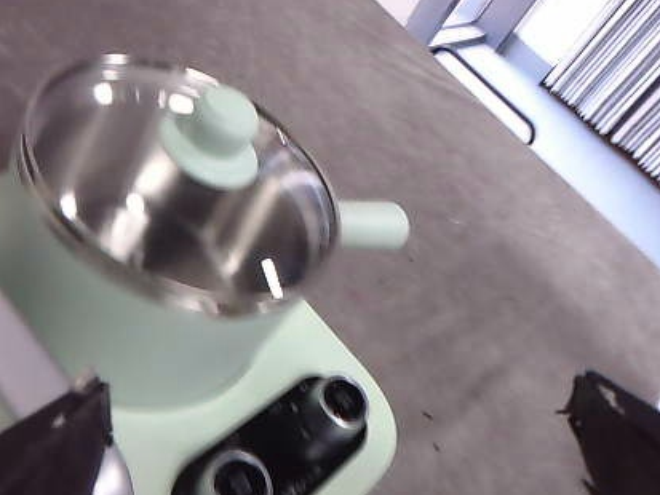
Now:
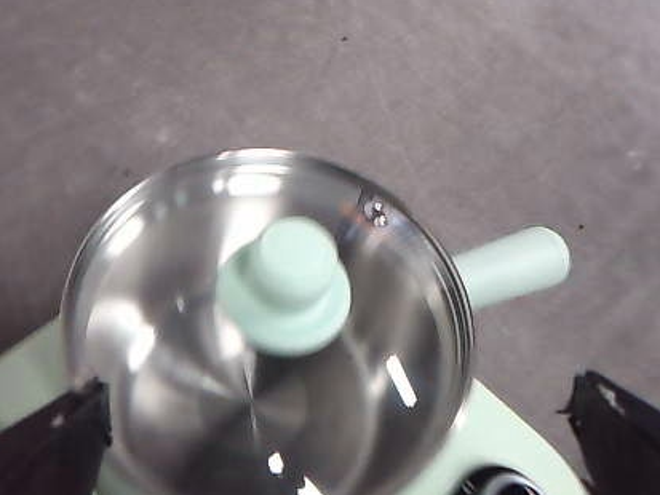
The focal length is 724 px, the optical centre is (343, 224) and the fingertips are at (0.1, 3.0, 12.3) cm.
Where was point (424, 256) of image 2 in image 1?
[308, 176]
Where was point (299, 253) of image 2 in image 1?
[233, 110]
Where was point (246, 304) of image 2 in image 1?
[183, 143]
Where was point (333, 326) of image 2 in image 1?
[242, 177]
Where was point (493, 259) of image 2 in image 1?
[352, 212]
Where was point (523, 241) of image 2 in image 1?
[376, 208]
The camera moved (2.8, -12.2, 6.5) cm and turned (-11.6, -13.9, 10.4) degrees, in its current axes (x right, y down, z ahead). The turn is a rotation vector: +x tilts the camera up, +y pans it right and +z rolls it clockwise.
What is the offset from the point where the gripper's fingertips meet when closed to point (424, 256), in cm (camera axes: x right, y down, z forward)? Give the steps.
Same point in image 1: (308, 176)
Lens distortion: small
With the camera's turn undone = (308, 176) rotated by (11.6, 13.9, -10.4) degrees = (464, 14)
Disparity in y = 14 - 256 = -242 px
Pixels from centre = 14 - 224 = -210 px
Depth = (focal length · move down - pixels from centre · move ahead) / disparity = (724 · (-12.2) - (-210) · 6.5) / (-242) = (-8832.8 - (-1365)) / (-242) = -7467.8 / (-242) = 30.9 cm
Right of the camera = (x - centre x) · depth / focal length = (424 - 343) · 30.9 / 724 = 3.5 cm
Down from the camera = (y - centre y) · depth / focal length = (256 - 224) · 30.9 / 724 = 1.4 cm
From the fingertips = (right, down, depth) - fingertips = (3.5, 1.4, 30.9) - (0.1, 3.0, 12.3) = (3.4, -1.6, 18.6) cm
If I closed now, would that point be between the fingertips? no
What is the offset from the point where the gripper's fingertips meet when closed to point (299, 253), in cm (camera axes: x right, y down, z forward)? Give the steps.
Same point in image 1: (233, 110)
Lens distortion: small
With the camera's turn undone = (233, 110) rotated by (11.6, 13.9, -10.4) degrees = (375, -38)
Disparity in y = -38 - 253 = -291 px
Pixels from centre = -38 - 224 = -262 px
Depth = (focal length · move down - pixels from centre · move ahead) / disparity = (724 · (-12.2) - (-262) · 6.5) / (-291) = (-8832.8 - (-1703)) / (-291) = -7129.8 / (-291) = 24.5 cm
Right of the camera = (x - centre x) · depth / focal length = (299 - 343) · 24.5 / 724 = -1.5 cm
Down from the camera = (y - centre y) · depth / focal length = (253 - 224) · 24.5 / 724 = 1.0 cm
From the fingertips = (right, down, depth) - fingertips = (-1.5, 1.0, 24.5) - (0.1, 3.0, 12.3) = (-1.6, -2.0, 12.2) cm
If I closed now, would that point be between the fingertips? no
